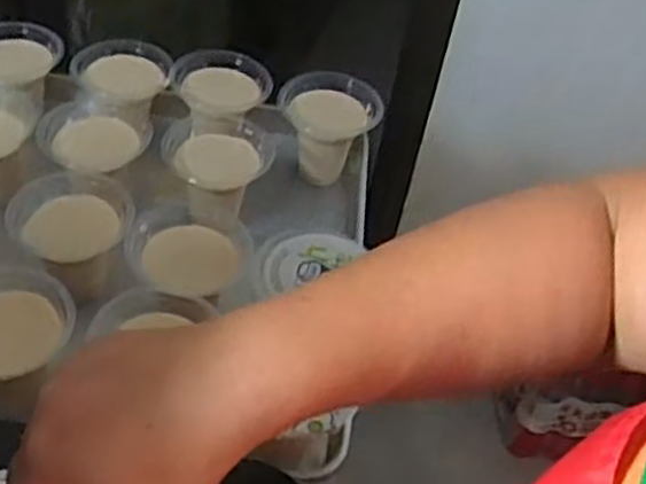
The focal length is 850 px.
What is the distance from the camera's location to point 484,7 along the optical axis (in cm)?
116.9

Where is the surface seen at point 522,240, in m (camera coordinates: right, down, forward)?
(0.086, -0.001, 0.373)

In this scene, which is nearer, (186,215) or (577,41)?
(186,215)

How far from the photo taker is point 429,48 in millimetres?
1777

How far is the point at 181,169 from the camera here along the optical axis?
0.704 metres

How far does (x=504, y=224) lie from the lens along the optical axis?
0.376 meters

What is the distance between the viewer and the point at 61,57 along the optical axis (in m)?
0.812

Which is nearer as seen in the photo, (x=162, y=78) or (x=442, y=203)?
(x=162, y=78)

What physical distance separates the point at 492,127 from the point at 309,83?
0.597 meters

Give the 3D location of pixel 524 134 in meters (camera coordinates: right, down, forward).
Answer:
(0.315, -0.168, 1.347)

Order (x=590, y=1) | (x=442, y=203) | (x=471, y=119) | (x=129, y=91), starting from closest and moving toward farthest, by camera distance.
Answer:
1. (x=129, y=91)
2. (x=590, y=1)
3. (x=471, y=119)
4. (x=442, y=203)

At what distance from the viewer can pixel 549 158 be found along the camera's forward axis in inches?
54.49

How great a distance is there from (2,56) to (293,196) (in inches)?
12.33

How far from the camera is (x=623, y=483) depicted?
0.255 metres

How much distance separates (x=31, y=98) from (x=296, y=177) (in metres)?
0.255

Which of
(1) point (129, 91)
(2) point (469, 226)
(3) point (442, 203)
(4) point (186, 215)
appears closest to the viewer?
(2) point (469, 226)

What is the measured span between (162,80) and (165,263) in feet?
0.736

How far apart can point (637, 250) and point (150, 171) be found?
0.425 meters

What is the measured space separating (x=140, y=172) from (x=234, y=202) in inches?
3.25

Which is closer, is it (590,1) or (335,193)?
(335,193)

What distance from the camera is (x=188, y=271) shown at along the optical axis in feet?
2.095

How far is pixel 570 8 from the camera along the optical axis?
1.182 metres

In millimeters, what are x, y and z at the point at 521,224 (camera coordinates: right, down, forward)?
(86, -8, 376)
